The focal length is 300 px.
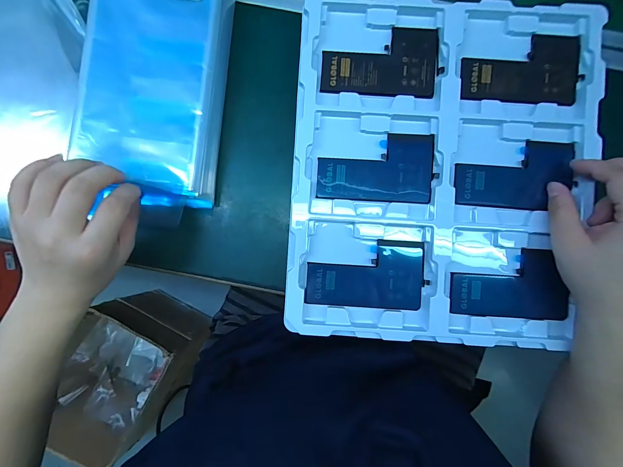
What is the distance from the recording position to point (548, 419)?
0.961 feet

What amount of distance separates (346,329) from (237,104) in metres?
0.257

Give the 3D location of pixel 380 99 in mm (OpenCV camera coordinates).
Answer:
(66, -127, 285)

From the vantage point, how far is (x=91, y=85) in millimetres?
280

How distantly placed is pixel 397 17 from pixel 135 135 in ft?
0.898

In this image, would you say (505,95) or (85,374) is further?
(85,374)

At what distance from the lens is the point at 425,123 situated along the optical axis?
28.6cm

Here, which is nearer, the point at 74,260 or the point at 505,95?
the point at 74,260

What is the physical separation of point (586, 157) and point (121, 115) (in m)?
0.433

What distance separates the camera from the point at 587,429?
0.258 meters

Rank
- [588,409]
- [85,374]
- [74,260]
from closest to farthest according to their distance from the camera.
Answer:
[74,260], [588,409], [85,374]

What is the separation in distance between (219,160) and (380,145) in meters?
0.168

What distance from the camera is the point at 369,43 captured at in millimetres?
292

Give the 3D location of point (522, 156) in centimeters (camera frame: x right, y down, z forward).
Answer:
(20.3, -7.4, 28.8)

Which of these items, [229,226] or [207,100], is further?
[229,226]

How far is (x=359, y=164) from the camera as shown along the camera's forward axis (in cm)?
28.8

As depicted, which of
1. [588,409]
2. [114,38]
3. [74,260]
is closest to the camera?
[74,260]

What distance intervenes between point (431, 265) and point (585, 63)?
24.2 centimetres

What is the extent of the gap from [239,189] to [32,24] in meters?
0.283

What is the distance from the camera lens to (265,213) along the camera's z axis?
0.319m

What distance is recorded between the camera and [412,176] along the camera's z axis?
0.285 metres

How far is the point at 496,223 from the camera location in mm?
281

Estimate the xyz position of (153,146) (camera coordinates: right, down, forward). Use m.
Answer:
(-0.149, -0.082, 0.282)
